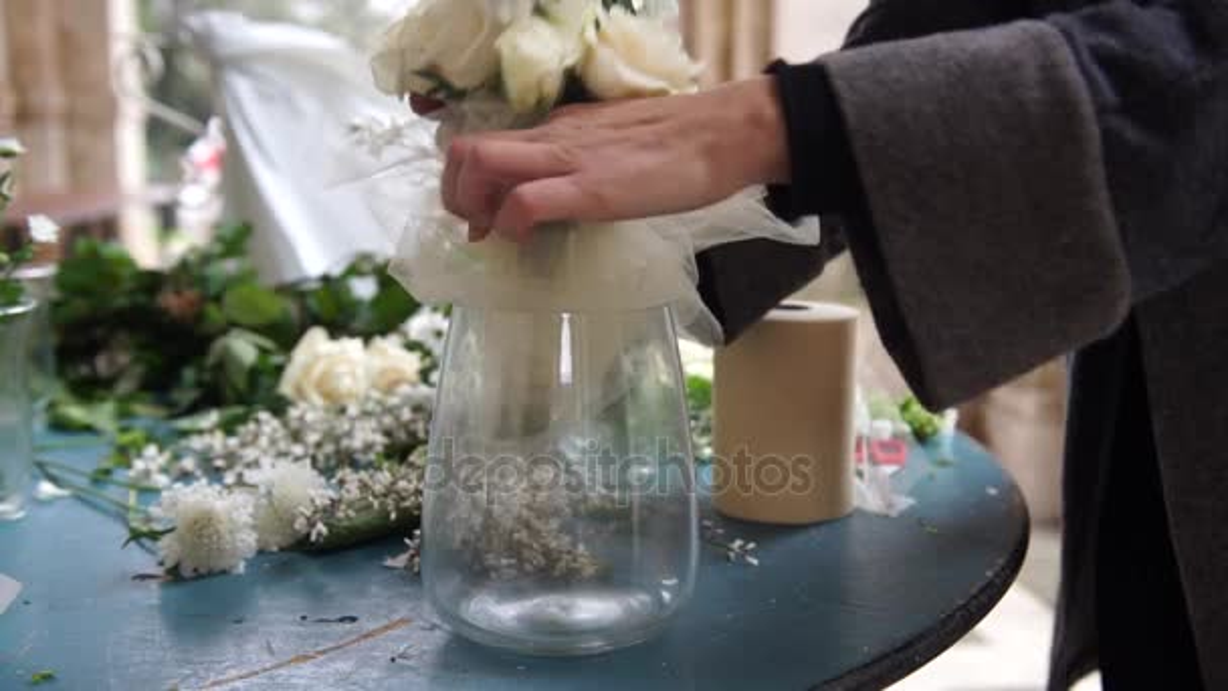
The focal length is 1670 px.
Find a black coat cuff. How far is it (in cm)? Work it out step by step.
Pixel: (814, 146)
Endpoints: (804, 65), (823, 213)
Size in pixels = √((823 - 804)² + (213 - 65)²) = 149 px
True size ≈ 7.7 cm
Depth = focal length × true size / size in pixels = 1670 × 7.7 / 149 = 86.3 cm
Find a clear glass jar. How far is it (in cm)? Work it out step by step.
Pixel: (560, 481)
Endpoints: (552, 651), (568, 316)
Size in pixels = √((568 - 552)² + (651 - 316)²) = 335 px
True size ≈ 19.4 cm
Depth = focal length × true size / size in pixels = 1670 × 19.4 / 335 = 96.7 cm
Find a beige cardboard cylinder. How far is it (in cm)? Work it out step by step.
Pixel: (788, 417)
Endpoints: (772, 522), (804, 304)
Size in pixels = √((804 - 772)² + (522 - 304)²) = 220 px
True size ≈ 15.6 cm
Depth = focal length × true size / size in pixels = 1670 × 15.6 / 220 = 118.4 cm
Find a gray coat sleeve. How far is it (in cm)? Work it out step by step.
Pixel: (980, 203)
Endpoints: (952, 33), (1008, 376)
Size in pixels = √((1008 - 952)² + (376 - 33)²) = 348 px
True size ≈ 18.1 cm
Depth = focal length × true size / size in pixels = 1670 × 18.1 / 348 = 86.9 cm
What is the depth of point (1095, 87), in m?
0.868
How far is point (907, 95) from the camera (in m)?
0.861
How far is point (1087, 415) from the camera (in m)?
1.179
